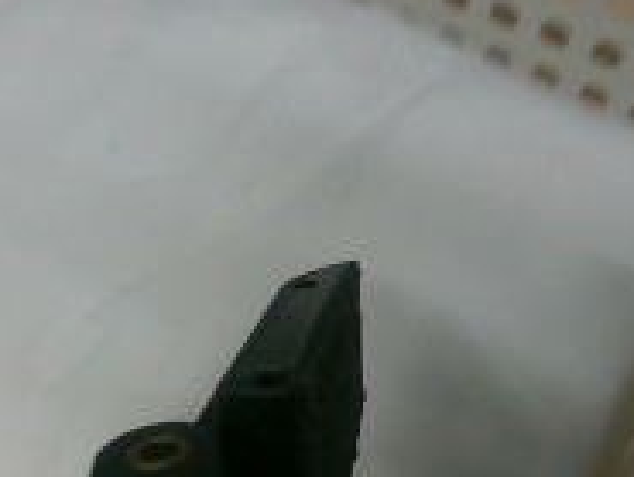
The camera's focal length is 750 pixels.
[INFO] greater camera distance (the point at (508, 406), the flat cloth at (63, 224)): flat cloth at (63, 224)
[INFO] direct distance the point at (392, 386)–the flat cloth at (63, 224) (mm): 105
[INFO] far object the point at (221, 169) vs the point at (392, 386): point at (221, 169)
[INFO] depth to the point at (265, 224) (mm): 219
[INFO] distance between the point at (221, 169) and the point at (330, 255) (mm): 45
